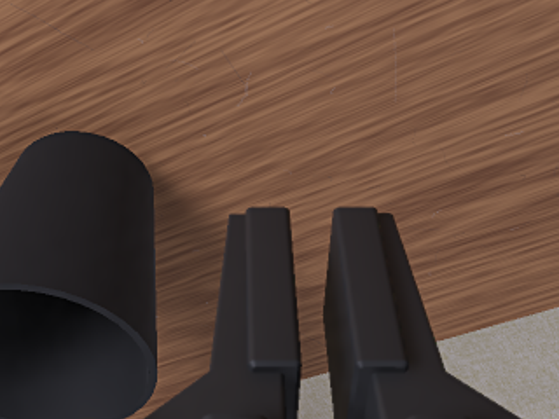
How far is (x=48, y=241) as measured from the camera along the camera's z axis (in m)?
0.27

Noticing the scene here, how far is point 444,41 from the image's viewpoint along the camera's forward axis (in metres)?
0.29

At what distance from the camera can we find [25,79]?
30.7cm

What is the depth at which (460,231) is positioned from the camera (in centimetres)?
36.1

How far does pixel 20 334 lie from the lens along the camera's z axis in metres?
0.32

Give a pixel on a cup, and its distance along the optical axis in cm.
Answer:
[69,250], 26.5 cm

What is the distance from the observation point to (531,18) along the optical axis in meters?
0.29

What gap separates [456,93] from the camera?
31.1cm

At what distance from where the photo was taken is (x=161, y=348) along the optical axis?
42.4 centimetres
